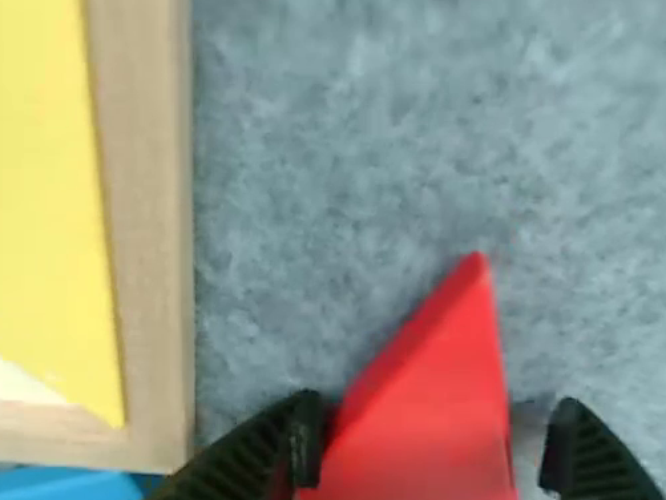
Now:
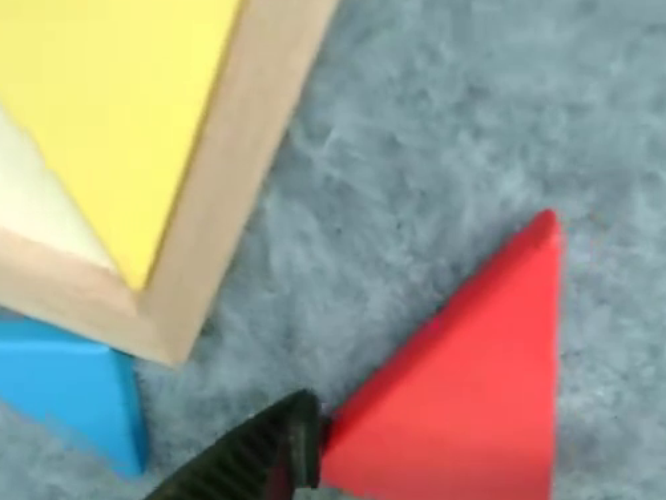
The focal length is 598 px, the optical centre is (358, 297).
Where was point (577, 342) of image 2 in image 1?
[528, 358]
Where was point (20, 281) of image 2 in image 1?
[29, 442]
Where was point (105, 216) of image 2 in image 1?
[70, 382]
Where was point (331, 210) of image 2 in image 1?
[261, 314]
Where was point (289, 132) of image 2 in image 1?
[197, 266]
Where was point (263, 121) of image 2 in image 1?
[161, 280]
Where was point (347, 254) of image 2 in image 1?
[290, 343]
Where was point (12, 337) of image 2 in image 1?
[44, 480]
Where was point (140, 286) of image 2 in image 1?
[121, 423]
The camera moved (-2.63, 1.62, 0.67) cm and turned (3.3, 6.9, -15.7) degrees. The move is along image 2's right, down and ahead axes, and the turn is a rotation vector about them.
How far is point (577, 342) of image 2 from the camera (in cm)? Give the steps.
Match in image 1: (528, 358)
Lens distortion: small
Corrected for the turn = (528, 358) rotated by (-3.3, -6.9, 15.7) degrees = (428, 424)
Shift in x = 428 - 577 = -149 px
Pixels from centre = 428 - 358 = 70 px
Depth = (focal length * move right - pixels from centre * move ahead) / shift = (598 * (-2.63) - 70 * 0.67) / (-149) = (-1572.74 - 46.9) / (-149) = -1619.64 / (-149) = 10.9 cm
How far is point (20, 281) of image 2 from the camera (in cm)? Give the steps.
Match in image 1: (29, 442)
Lens distortion: small
Corrected for the turn = (29, 442) rotated by (-3.3, -6.9, 15.7) degrees = (-112, 378)
Shift in x = -112 - 20 = -132 px
Pixels from centre = -112 - 358 = -470 px
Depth = (focal length * move right - pixels from centre * move ahead) / shift = (598 * (-2.63) - (-470) * 0.67) / (-132) = (-1572.74 - (-314.9)) / (-132) = -1257.84 / (-132) = 9.5 cm
